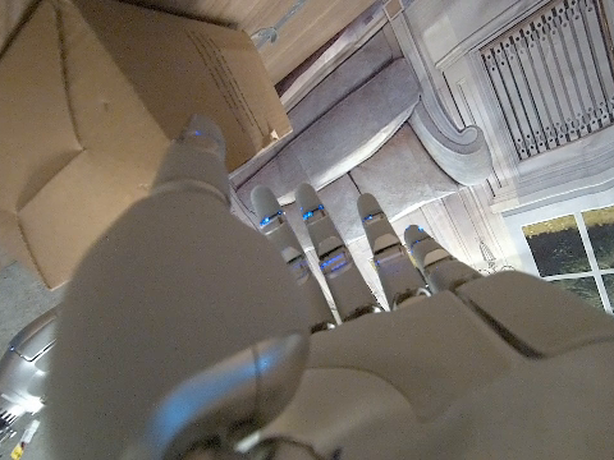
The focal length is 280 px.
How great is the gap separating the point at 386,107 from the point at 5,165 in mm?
521

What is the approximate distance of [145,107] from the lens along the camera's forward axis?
127 mm

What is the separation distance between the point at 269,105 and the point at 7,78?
14.1 cm

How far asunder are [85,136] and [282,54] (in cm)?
34.7

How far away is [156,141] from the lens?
0.131m

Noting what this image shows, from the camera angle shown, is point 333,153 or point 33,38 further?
point 333,153

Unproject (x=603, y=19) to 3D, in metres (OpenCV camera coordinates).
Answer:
(0.388, -0.253, 0.355)

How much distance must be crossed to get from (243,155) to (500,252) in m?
0.602

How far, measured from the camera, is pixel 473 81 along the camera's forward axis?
45.1 cm

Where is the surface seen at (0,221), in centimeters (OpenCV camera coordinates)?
(-17.3, -0.4, 17.4)

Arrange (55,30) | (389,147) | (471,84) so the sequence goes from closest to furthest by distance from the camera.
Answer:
(55,30)
(471,84)
(389,147)

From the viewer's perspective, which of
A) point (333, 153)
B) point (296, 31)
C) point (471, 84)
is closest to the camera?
point (296, 31)

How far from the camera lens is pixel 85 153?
13.9 centimetres

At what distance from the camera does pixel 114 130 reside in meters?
0.132

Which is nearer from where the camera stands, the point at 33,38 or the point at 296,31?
the point at 33,38

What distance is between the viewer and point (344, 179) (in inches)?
25.24

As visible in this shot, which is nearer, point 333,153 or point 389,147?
point 389,147

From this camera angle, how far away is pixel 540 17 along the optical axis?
381 millimetres

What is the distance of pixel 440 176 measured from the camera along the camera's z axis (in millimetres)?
553

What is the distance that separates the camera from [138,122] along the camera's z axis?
0.422 ft

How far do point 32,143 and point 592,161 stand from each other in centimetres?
64.2

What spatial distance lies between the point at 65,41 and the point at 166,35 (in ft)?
0.158

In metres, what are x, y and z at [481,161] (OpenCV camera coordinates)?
(0.319, -0.114, 0.501)
